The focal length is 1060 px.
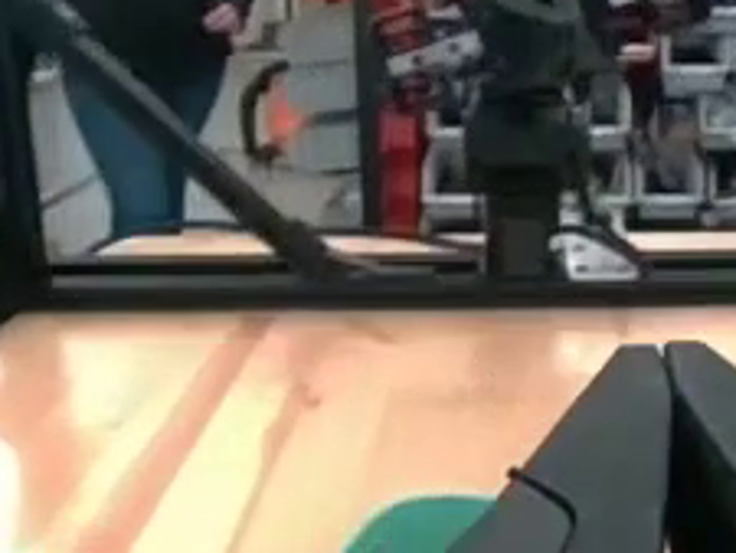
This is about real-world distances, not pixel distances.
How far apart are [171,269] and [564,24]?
0.378m

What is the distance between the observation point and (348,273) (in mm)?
756

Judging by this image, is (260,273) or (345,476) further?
(260,273)

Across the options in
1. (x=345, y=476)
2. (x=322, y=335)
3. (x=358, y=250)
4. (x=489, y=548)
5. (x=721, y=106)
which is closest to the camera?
(x=489, y=548)

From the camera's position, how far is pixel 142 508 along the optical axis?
51.7 cm

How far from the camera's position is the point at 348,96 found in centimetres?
277.6

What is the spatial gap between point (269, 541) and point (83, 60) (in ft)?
1.285

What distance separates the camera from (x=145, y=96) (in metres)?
0.743

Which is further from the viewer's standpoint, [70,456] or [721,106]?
[721,106]

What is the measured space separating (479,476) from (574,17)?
230mm

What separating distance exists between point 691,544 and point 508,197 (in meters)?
0.646

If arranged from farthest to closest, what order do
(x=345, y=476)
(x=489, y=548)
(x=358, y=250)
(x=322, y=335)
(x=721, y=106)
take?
(x=721, y=106), (x=358, y=250), (x=322, y=335), (x=345, y=476), (x=489, y=548)

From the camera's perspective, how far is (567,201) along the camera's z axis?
2.461 feet

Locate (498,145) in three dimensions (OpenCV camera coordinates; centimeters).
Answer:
(8.7, -8.7, 69.9)

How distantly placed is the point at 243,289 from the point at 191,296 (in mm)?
36

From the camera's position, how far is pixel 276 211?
75.5 cm

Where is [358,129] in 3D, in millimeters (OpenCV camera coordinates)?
(-18, -379, 2756)

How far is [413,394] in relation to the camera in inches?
23.96

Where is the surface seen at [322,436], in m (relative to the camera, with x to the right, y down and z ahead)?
(-0.021, 0.082, 0.570)

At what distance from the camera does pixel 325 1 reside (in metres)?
2.736

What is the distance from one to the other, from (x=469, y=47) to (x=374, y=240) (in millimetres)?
297

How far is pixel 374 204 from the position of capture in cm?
277.4

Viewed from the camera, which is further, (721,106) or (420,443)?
(721,106)
